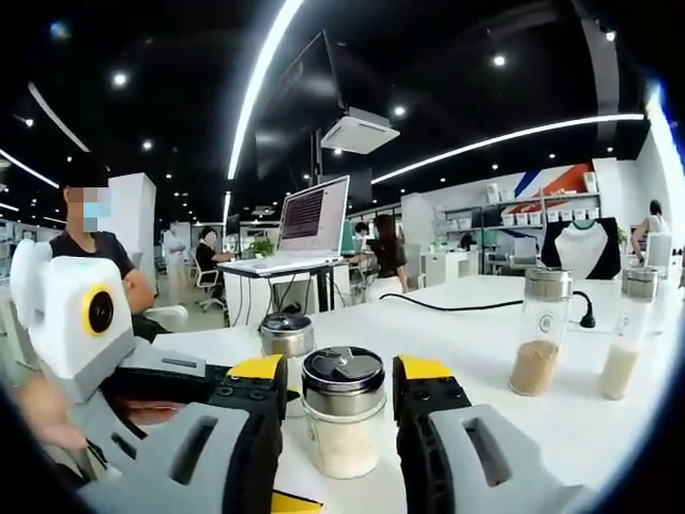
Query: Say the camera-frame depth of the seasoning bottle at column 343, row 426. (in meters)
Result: 0.09 meters
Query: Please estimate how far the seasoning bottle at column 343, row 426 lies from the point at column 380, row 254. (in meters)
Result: 1.89 meters
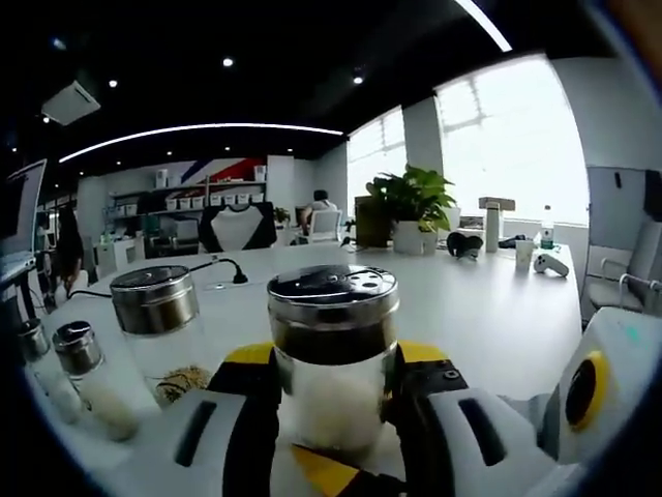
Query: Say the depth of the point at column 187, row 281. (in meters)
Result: 0.09 meters
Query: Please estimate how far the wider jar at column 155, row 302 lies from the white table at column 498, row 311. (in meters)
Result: 0.41 meters
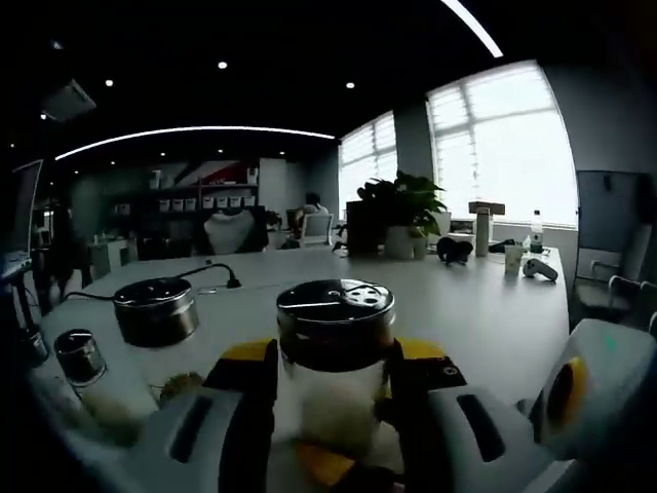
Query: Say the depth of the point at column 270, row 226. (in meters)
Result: 3.13 meters
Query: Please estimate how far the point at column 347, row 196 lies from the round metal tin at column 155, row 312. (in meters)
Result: 4.16 meters
